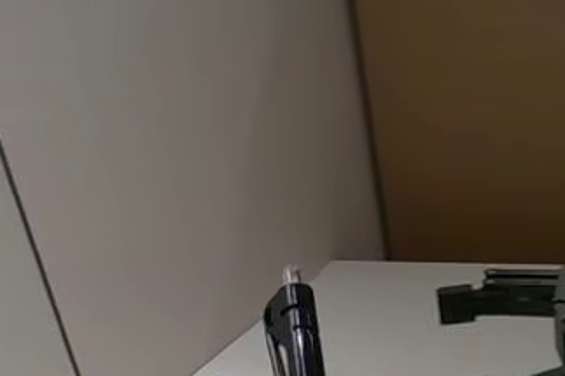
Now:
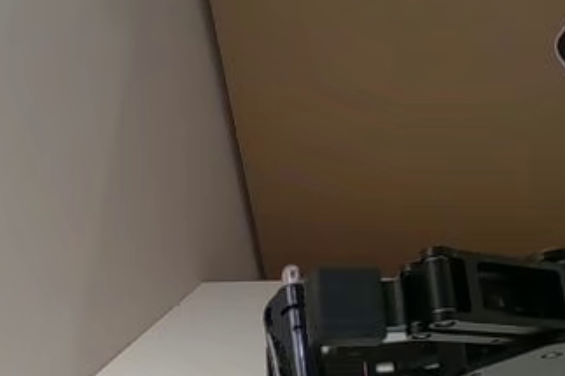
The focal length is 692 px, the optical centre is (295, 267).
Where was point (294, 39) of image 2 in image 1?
[435, 20]
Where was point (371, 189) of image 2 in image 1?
[506, 174]
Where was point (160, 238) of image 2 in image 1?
[295, 215]
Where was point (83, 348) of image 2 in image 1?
[222, 316]
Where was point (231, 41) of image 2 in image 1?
[371, 22]
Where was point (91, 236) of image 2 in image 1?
[234, 210]
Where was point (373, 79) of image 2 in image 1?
[515, 61]
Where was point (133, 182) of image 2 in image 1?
[273, 160]
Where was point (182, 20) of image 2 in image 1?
[324, 1]
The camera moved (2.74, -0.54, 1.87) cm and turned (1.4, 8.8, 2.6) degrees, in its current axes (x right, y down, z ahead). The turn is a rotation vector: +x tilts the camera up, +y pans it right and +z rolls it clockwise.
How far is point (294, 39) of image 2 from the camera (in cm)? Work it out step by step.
In image 1: (435, 20)
Lens distortion: small
With the camera's turn undone = (435, 20) rotated by (-1.4, -8.8, -2.6) degrees = (316, 40)
Parallax in x = 316 - 294 = 22 px
Pixels from centre = 316 - 295 = 21 px
Depth = (focal length * move right - pixels from centre * move ahead) / parallax = (692 * 2.74 - 21 * 1.87) / 22 = (1896.08 - 39.27) / 22 = 1856.81 / 22 = 84.4 cm
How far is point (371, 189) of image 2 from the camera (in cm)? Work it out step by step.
In image 1: (506, 174)
Lens distortion: small
With the camera's turn undone = (506, 174) rotated by (-1.4, -8.8, -2.6) degrees = (390, 187)
Parallax in x = 390 - 371 = 19 px
Pixels from centre = 390 - 295 = 95 px
Depth = (focal length * move right - pixels from centre * move ahead) / parallax = (692 * 2.74 - 95 * 1.87) / 19 = (1896.08 - 177.65) / 19 = 1718.43 / 19 = 90.4 cm
